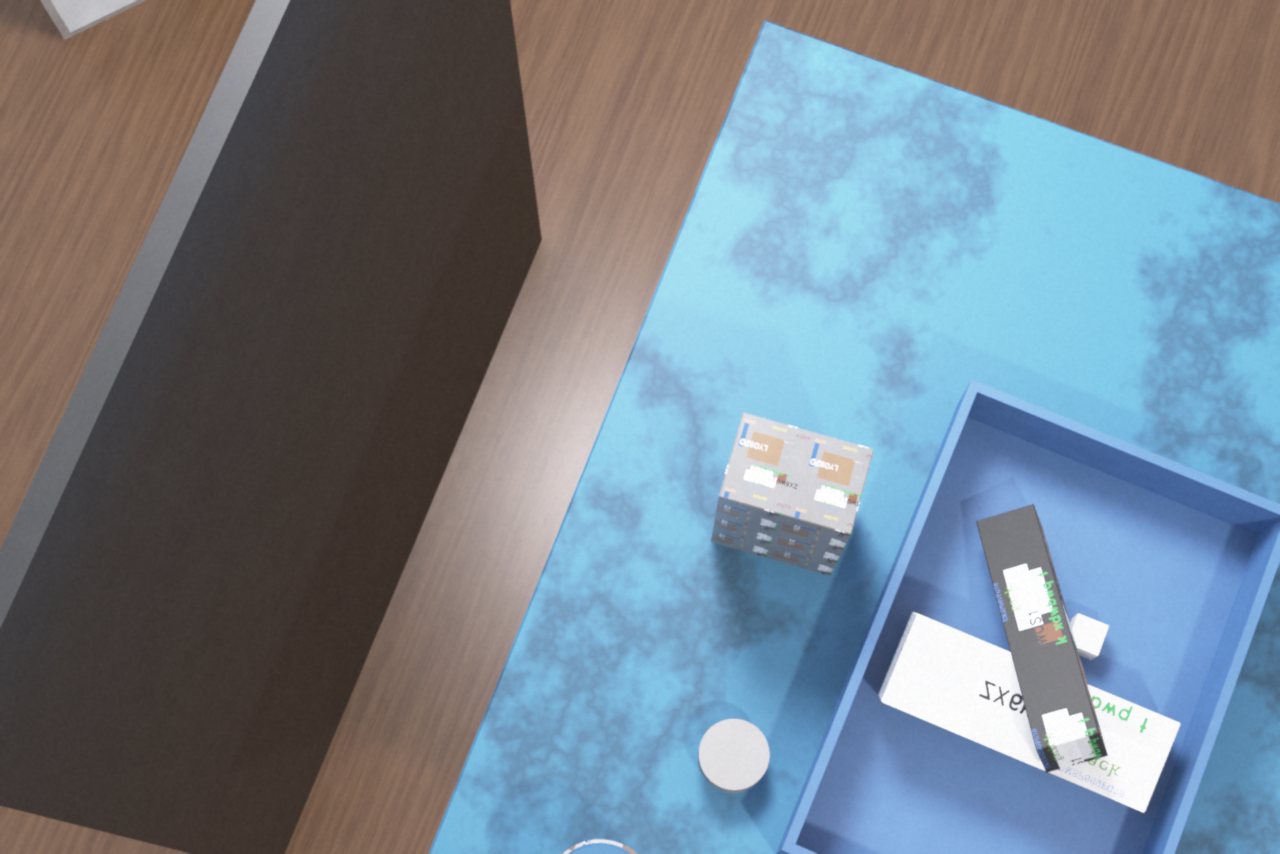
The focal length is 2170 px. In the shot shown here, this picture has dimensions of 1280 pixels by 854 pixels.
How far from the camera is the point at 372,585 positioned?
2378 millimetres

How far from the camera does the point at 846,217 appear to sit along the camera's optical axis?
1751mm

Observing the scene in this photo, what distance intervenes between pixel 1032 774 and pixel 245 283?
2.261 ft

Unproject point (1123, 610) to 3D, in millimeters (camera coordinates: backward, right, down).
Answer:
(-1671, 372, 141)

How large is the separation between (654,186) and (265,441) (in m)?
1.041

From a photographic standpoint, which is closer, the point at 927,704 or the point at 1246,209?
the point at 927,704

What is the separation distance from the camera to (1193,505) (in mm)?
1682

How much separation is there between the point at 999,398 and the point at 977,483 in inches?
3.46

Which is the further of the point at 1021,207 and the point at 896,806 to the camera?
the point at 1021,207

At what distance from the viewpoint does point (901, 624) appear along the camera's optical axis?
1668 mm

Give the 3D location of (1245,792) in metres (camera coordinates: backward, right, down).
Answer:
(-1.640, 0.458, 0.276)

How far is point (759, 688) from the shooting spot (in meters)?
1.659

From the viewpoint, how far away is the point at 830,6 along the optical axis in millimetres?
2708

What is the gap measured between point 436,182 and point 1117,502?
0.678 meters

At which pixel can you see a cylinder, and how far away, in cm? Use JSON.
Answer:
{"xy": [733, 755], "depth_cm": 161.7}

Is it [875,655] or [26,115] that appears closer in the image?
[875,655]

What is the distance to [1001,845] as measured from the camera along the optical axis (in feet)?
5.340

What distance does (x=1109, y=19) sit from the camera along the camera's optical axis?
8.873 ft
